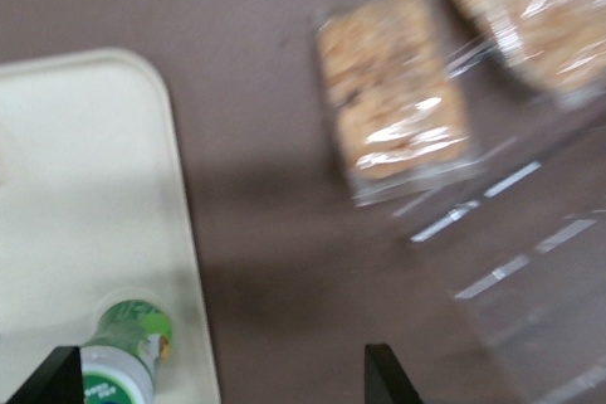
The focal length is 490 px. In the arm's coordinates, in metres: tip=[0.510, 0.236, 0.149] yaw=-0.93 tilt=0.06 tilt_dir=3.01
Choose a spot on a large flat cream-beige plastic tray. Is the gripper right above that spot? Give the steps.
Large flat cream-beige plastic tray: pixel (89, 170)
Spot straight below the gripper: (255, 221)
Offset right in the picture ≈ -0.106 m
Offset up in the picture ≈ 0.035 m
Picture right, in the arm's axes = (cos(yaw), sin(yaw)) = (cos(-0.93), sin(-0.93)) = (0.598, -0.802)
Picture up, in the arm's axes = (-sin(yaw), cos(yaw)) = (0.802, 0.598)
Move = offset right × picture right + offset up × picture up = -0.106 × (0.598, -0.802) + 0.035 × (0.802, 0.598) = (-0.035, 0.106) m
Target = tip + move = (0.510, 0.236) + (-0.035, 0.106) = (0.475, 0.342) m
Distance to move = √((-0.035)² + 0.106²) = 0.112 m
Lined up (within 0.02 m)? 0.112 ≥ 0.02, so no
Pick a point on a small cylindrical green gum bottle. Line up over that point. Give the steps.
Small cylindrical green gum bottle: pixel (117, 392)
Spot straight below the gripper: (255, 221)
Offset right in the picture ≈ -0.065 m
Offset up in the picture ≈ -0.064 m
Picture right, in the arm's axes = (cos(yaw), sin(yaw)) = (cos(-0.93), sin(-0.93)) = (0.598, -0.802)
Picture up, in the arm's axes = (-sin(yaw), cos(yaw)) = (0.802, 0.598)
Move = offset right × picture right + offset up × picture up = -0.065 × (0.598, -0.802) + (-0.064) × (0.802, 0.598) = (-0.090, 0.014) m
Target = tip + move = (0.510, 0.236) + (-0.090, 0.014) = (0.420, 0.250) m
Distance to move = √((-0.090)² + 0.014²) = 0.091 m
Lined up before the move (within 0.02 m)? 0.091 ≥ 0.02, so no
